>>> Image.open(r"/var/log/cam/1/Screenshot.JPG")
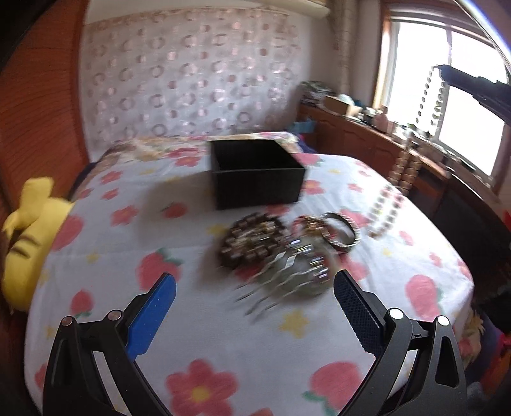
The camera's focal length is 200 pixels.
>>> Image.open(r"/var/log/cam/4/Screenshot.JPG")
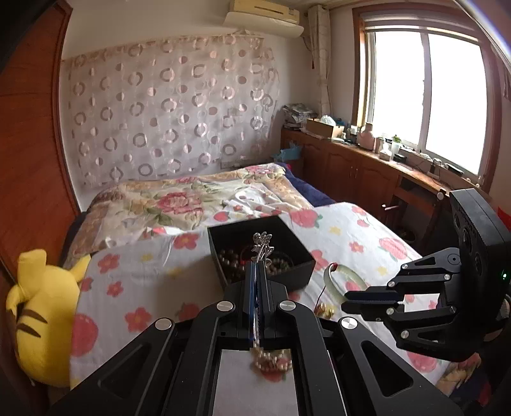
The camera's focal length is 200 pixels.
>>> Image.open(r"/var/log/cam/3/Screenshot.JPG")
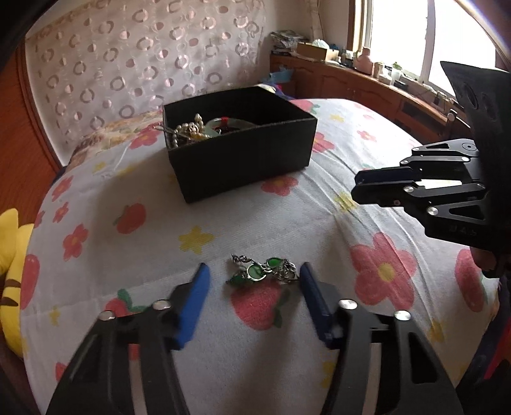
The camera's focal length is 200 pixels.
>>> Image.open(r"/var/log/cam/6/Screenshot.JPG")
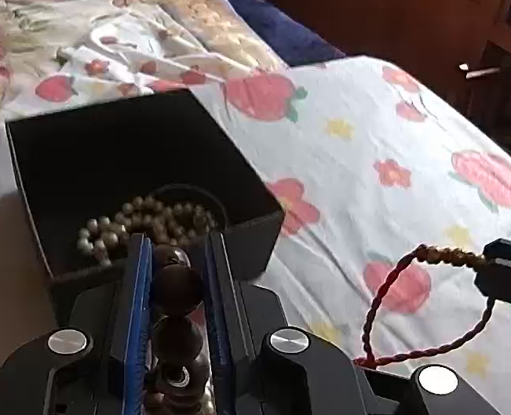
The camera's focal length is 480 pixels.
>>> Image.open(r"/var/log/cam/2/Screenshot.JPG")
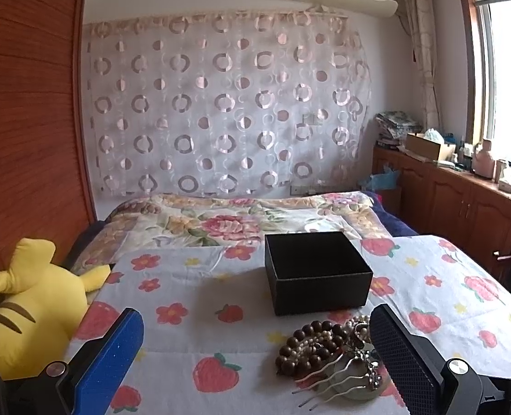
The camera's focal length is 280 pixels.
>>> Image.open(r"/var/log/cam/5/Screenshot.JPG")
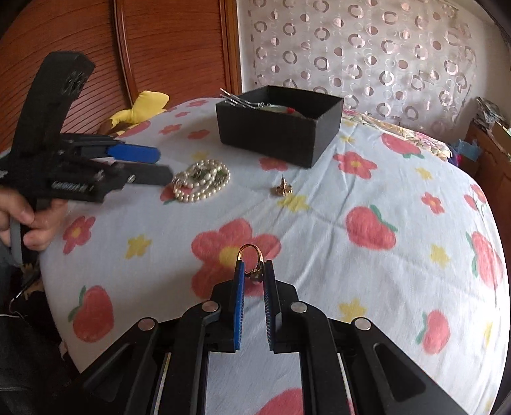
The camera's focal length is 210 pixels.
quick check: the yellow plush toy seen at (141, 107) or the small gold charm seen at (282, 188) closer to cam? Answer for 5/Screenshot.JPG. the small gold charm
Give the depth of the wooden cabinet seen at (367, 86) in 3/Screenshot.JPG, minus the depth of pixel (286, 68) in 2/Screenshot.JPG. -102.6 centimeters
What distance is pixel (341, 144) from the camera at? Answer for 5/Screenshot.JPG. 25.7 centimeters
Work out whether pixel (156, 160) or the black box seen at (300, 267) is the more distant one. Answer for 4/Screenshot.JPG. pixel (156, 160)
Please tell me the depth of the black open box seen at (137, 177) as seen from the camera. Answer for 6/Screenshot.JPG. 33.3 centimeters
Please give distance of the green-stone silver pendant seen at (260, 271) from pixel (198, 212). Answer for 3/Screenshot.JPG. 7.5 centimeters
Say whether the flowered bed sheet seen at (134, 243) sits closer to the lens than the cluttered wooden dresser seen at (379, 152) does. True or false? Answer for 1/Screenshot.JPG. true
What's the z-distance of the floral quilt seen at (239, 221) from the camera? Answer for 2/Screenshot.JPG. 132.0 centimeters
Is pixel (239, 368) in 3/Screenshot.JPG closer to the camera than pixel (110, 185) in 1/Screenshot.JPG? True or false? true
